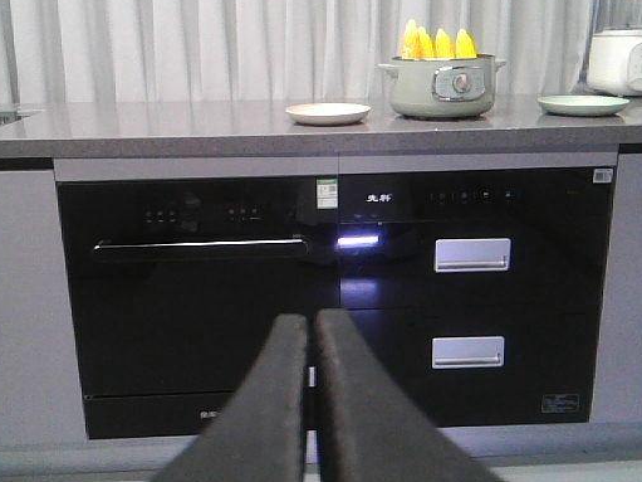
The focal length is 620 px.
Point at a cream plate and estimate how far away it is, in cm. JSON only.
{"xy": [327, 112], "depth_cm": 148.5}
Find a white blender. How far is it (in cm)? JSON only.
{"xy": [635, 28], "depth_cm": 175.8}
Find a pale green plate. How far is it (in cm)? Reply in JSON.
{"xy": [582, 105], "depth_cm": 140.4}
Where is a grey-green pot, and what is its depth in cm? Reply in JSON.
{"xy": [442, 89], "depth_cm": 135.2}
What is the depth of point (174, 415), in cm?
144.2
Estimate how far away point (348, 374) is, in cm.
9.1
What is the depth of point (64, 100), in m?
1.89
